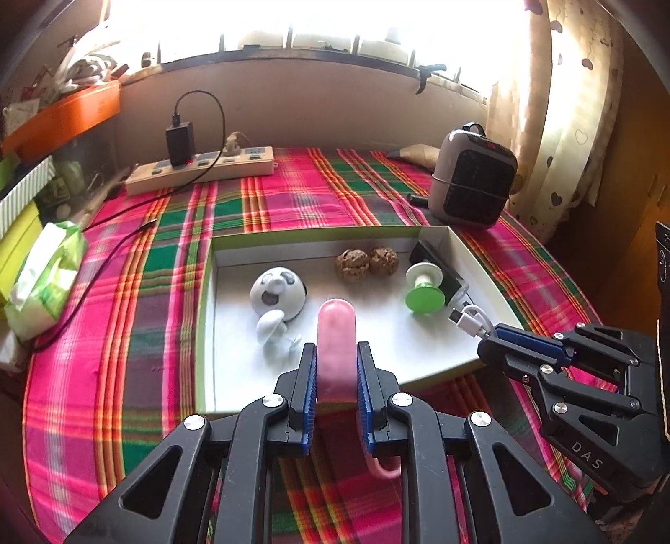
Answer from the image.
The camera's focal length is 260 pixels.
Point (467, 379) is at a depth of 17.7 cm.
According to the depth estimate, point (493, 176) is 26.8 cm from the camera.
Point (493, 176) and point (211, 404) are 37.7 cm apart.
